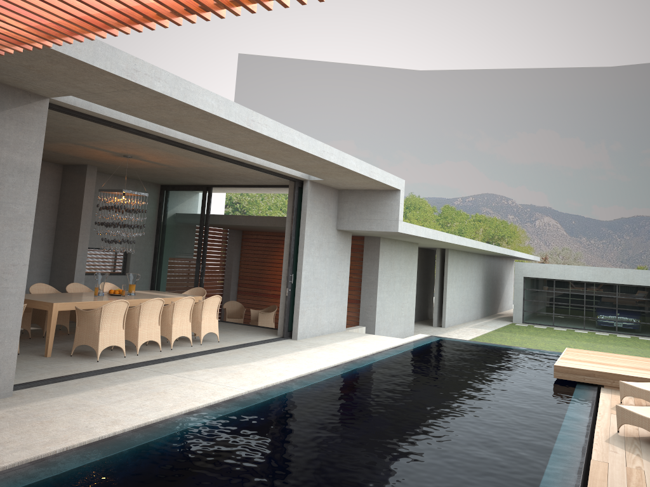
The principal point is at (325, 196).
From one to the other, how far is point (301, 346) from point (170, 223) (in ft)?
18.1

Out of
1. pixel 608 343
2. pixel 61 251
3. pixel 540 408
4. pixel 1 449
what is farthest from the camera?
pixel 608 343

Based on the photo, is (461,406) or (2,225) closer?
(2,225)

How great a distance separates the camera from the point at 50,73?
5370mm

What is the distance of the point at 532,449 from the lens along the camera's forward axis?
5431 mm

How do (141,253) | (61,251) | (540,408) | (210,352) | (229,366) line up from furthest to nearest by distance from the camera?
(141,253), (61,251), (210,352), (229,366), (540,408)

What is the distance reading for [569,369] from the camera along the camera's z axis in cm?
888

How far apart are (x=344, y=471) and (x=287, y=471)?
46 centimetres

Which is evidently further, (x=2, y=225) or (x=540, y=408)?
(x=540, y=408)

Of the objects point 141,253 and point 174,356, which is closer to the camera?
point 174,356

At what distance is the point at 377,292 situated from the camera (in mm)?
15062

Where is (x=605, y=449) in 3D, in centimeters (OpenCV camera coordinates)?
(279, 252, 558)

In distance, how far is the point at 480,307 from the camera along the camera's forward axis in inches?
1043

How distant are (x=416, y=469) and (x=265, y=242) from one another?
12.9 metres

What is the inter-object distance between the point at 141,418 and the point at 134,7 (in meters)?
4.04

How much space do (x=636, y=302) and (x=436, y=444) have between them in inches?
866

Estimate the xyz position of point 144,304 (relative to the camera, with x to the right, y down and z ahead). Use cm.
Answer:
(-277, 165, 862)

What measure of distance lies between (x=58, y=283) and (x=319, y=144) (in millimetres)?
6612

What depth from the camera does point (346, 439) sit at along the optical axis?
534 centimetres

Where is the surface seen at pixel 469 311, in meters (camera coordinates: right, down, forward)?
(6.32, 5.02, 24.54)

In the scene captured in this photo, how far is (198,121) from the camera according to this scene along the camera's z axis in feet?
22.9

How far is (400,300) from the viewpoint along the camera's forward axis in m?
16.7

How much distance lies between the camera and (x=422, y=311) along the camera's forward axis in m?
23.4
